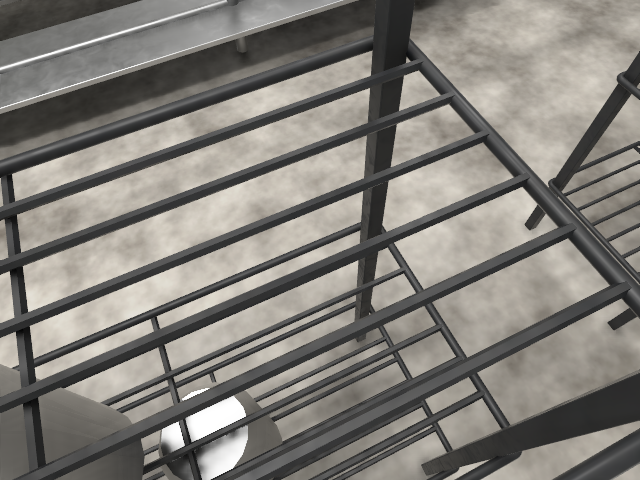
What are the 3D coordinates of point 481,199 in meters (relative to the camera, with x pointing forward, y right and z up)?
(0.384, 0.142, 0.036)

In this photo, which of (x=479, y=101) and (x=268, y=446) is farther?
(x=479, y=101)

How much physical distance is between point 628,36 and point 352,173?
1.55m

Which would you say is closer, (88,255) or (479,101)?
(88,255)

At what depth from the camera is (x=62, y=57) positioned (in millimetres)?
1787

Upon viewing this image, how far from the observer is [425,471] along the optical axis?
1.18 m

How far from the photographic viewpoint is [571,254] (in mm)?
1514

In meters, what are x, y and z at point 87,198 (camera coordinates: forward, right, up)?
(1.732, -0.919, 0.164)

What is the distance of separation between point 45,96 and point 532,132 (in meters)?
1.94

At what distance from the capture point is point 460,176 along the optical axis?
1.71 meters

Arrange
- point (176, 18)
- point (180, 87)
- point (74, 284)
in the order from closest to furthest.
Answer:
point (74, 284)
point (176, 18)
point (180, 87)

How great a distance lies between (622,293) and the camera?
1.099 feet

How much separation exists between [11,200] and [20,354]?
6.46 inches

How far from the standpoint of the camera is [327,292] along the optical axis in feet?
4.86

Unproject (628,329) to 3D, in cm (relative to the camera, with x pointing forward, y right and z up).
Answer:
(137.3, 96.7, -28.1)

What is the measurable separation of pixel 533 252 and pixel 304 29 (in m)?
2.16

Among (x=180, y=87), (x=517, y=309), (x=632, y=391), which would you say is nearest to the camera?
(x=632, y=391)

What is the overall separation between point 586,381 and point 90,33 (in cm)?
226.2

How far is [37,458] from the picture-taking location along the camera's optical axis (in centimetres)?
30.5

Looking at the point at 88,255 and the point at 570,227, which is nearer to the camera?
the point at 570,227

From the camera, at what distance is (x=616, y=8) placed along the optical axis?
2.19 m

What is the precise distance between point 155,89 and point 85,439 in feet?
6.22

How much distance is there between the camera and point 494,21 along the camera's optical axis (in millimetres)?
2183
